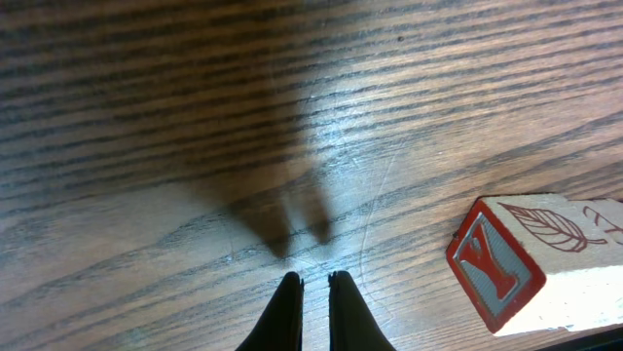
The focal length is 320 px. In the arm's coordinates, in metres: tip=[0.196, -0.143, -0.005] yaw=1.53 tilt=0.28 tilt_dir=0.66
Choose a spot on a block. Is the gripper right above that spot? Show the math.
Block: pixel (535, 259)
Where the gripper would land: (304, 263)
Offset right in the image ≈ 0.055 m
Offset up in the image ≈ 0.020 m
Image right, in the arm's axes = (cos(yaw), sin(yaw)) = (cos(1.53), sin(1.53)) = (0.041, 0.999)
Image up, in the arm's axes = (-sin(yaw), cos(yaw)) = (-0.999, 0.041)
Move = offset right × image right + offset up × image up = 0.055 × (0.041, 0.999) + 0.020 × (-0.999, 0.041) = (-0.018, 0.056) m
Target = tip + move = (0.196, -0.143) + (-0.018, 0.056) = (0.178, -0.087) m
Length of the move = √((-0.018)² + 0.056²) = 0.059 m
Lined up (within 0.02 m)? 0.059 ≥ 0.02, so no
